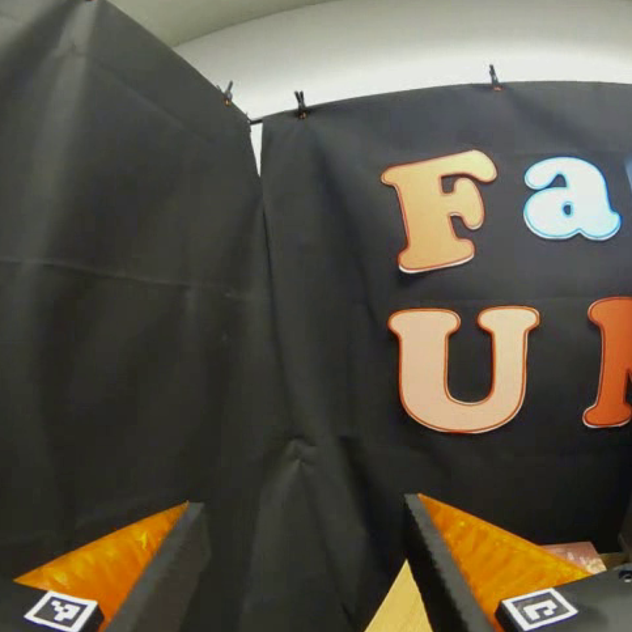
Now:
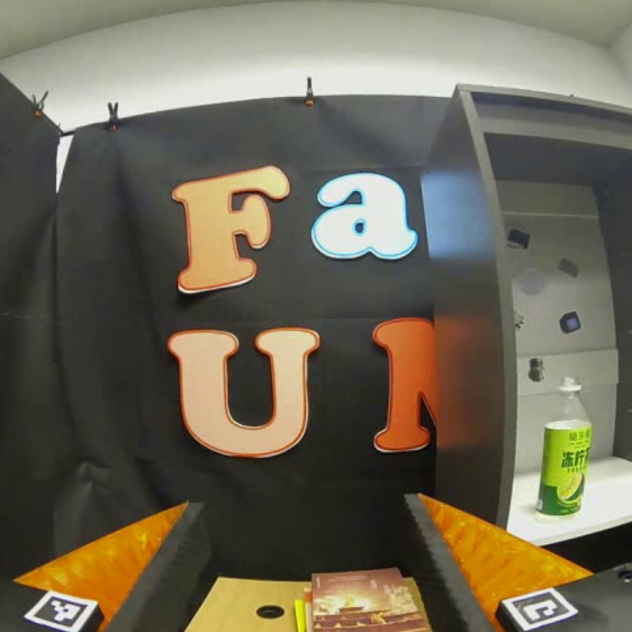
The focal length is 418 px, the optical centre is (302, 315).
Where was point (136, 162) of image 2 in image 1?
[336, 148]
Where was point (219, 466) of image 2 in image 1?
[429, 443]
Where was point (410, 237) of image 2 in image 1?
[614, 219]
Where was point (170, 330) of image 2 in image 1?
[390, 309]
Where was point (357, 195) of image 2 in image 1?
[561, 178]
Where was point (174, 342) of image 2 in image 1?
[396, 320]
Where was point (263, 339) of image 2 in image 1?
[485, 317]
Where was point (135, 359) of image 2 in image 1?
[348, 338]
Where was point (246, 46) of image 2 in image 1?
[403, 32]
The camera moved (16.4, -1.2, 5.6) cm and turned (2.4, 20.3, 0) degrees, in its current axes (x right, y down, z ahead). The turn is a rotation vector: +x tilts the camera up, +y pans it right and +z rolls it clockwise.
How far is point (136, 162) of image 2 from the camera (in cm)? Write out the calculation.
Same point in image 1: (336, 148)
Lens distortion: too large to triangulate
Estimated depth ≈ 101.2 cm
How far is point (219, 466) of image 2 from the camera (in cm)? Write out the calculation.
Same point in image 1: (429, 443)
Lens distortion: too large to triangulate
Estimated depth ≈ 89.1 cm
